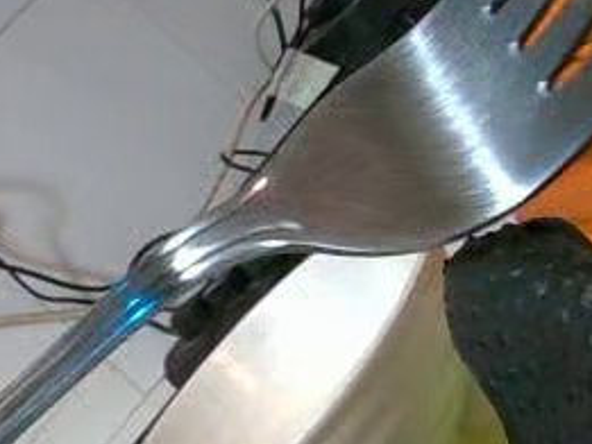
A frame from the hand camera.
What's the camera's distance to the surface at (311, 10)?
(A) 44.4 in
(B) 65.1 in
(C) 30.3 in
(C)
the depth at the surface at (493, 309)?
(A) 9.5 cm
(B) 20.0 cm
(A)
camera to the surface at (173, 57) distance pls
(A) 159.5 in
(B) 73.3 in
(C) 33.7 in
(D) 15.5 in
(C)
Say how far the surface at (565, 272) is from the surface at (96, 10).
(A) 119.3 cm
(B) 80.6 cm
(B)
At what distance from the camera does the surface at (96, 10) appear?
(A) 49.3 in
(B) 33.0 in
(B)
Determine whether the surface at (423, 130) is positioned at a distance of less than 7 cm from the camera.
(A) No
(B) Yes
(A)
